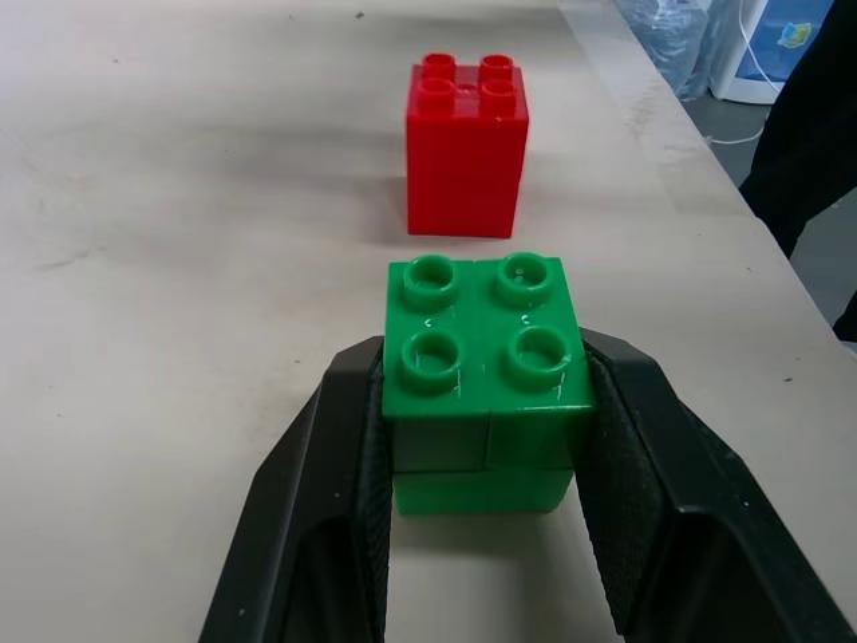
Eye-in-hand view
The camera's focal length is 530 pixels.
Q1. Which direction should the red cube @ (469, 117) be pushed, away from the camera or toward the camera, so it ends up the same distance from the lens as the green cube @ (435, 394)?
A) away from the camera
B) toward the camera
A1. B

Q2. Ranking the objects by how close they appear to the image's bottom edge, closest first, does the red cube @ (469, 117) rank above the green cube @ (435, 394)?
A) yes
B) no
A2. B

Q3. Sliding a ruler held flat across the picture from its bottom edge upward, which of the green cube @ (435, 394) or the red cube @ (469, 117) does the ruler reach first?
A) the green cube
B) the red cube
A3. A

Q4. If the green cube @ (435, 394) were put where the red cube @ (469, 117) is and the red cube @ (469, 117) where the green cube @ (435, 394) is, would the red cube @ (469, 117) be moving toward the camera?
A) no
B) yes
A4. B

